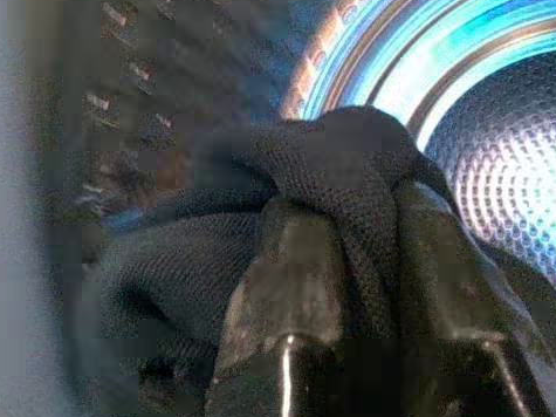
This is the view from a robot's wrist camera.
Distance, the black garment at pixel x=300, y=159 to the surface at x=241, y=288?
2.4 cm

nearer the camera? the surface at x=413, y=261 or the surface at x=155, y=127
the surface at x=413, y=261

how far is it the surface at x=180, y=362 to the surface at x=413, y=261
4.8 cm

Range to the black garment at pixel x=300, y=159?
7.7 cm

The surface at x=402, y=5 or the surface at x=241, y=288, farther from camera?
the surface at x=402, y=5

